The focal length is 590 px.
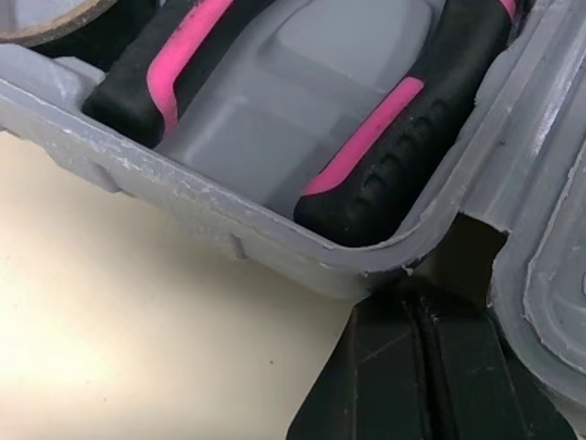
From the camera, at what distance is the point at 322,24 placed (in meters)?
0.117

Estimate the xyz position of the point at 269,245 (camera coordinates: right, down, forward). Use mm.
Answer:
(-3, 4, 85)

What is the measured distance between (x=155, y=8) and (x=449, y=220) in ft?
0.243

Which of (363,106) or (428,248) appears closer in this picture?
(428,248)

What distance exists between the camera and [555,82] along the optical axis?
92 mm

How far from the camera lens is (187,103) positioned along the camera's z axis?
104mm

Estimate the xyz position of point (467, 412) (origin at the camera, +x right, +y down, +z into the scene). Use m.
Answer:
(0.018, 0.020, 0.059)

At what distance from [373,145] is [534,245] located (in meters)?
0.028

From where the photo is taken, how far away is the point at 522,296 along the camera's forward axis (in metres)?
0.074

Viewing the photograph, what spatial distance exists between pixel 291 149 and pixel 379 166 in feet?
0.066

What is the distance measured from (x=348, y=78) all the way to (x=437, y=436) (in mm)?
71

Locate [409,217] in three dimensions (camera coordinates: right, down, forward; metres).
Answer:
(0.017, 0.000, 0.084)

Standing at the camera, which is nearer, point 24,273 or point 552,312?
point 552,312

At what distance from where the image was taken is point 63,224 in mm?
104

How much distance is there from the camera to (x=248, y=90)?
4.28 inches

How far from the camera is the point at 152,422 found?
9.0 centimetres

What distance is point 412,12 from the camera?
11.8cm

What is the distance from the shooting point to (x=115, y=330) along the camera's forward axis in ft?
0.317

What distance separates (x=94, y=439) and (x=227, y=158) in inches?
1.91

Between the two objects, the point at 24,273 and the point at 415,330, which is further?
the point at 24,273
